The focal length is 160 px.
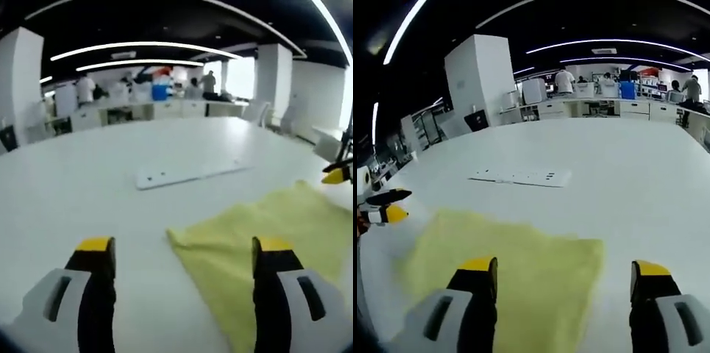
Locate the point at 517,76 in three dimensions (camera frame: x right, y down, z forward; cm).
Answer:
(-85.5, -422.6, 556.4)

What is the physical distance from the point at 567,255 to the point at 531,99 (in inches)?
92.93

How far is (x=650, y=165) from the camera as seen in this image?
0.940ft

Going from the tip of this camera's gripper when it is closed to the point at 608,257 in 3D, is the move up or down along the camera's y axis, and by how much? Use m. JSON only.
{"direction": "down", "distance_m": 0.034}

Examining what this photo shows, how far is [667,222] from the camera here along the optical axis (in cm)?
15.9

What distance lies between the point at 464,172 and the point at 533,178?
28.0 centimetres

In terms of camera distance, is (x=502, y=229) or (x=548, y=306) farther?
(x=502, y=229)

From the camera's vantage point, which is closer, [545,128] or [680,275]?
[680,275]

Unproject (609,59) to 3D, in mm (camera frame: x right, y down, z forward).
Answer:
(2604, -4659, 4183)

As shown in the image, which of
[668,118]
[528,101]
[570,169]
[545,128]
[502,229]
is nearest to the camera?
[502,229]

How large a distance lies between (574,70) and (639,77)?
255.3cm

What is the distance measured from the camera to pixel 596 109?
3769 millimetres

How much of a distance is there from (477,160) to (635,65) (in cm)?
645.3

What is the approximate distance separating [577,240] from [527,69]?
682.1 centimetres

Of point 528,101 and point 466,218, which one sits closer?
point 466,218

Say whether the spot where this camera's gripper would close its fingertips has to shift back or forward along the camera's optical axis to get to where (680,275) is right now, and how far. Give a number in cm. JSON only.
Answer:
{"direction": "back", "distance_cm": 2.9}

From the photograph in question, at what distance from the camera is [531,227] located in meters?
0.229

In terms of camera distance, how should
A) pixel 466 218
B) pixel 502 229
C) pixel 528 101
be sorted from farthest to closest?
1. pixel 528 101
2. pixel 466 218
3. pixel 502 229

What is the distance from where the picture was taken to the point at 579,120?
74.8cm

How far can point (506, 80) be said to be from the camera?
270.9cm

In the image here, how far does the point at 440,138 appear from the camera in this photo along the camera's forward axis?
17.153 feet

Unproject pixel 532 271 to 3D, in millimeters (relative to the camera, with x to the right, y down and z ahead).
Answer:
(-6, 115, 164)

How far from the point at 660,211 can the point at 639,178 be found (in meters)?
0.096

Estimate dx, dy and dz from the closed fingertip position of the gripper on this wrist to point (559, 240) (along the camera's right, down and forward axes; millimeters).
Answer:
(-1, 21, 78)

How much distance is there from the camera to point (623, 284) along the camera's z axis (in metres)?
0.118

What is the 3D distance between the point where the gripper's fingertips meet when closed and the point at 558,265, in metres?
0.061

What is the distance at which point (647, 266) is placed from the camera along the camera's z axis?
69 mm
